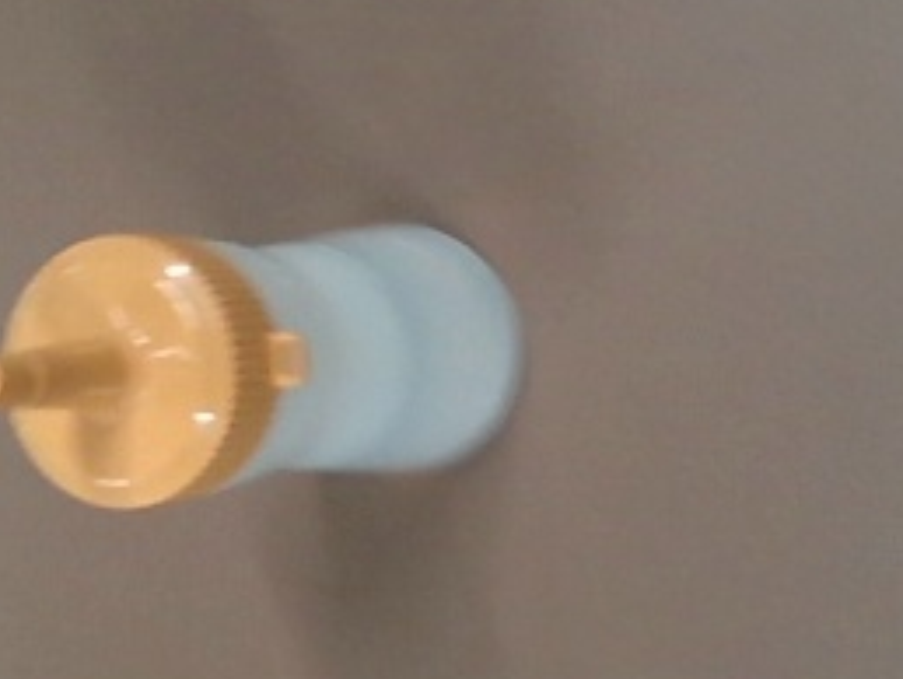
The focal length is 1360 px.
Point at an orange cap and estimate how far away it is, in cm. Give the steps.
Location: (141, 372)
Endpoints: (32, 279), (245, 460)
Size in the image = √((245 − 32)² + (460 − 279)²) = 280 px
True size ≈ 5.4 cm
Depth = focal length × true size ÷ size in the image = 1360 × 5.4 ÷ 280 = 26.2 cm
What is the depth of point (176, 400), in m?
0.252
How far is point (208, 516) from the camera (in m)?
0.426
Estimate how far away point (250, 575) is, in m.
0.420
